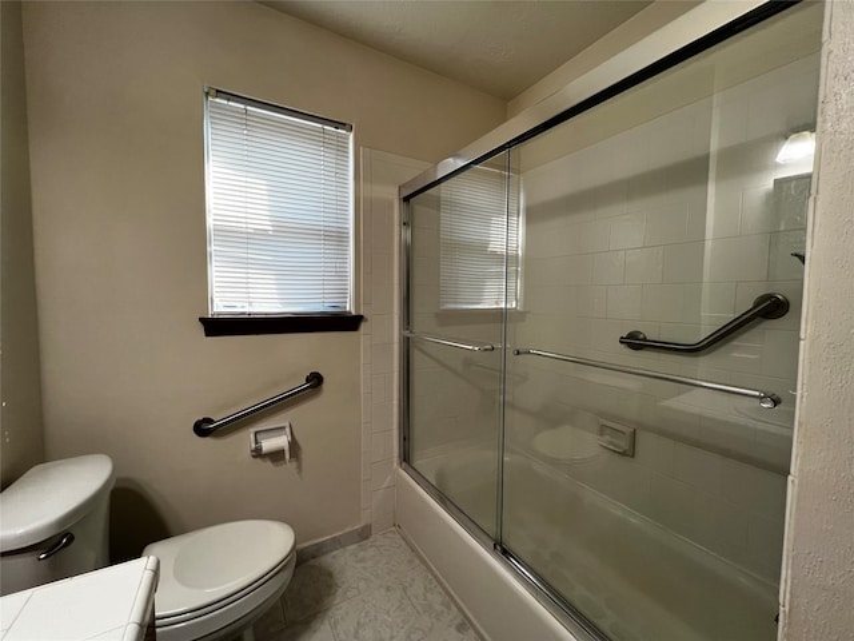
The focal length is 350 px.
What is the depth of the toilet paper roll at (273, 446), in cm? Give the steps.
Edge pixels: (259, 448), (290, 448)
Real span ~ 12.8 cm
Span in pixels = 290 - 259 = 31 px
Depth = focal length * real span / span in pixels = 350 * 12.8 / 31 = 144.5 cm
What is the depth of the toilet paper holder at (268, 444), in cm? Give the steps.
Edge pixels: (250, 442), (292, 442)
Real span ~ 18.0 cm
Span in pixels = 292 - 250 = 42 px
Depth = focal length * real span / span in pixels = 350 * 18.0 / 42 = 150.0 cm
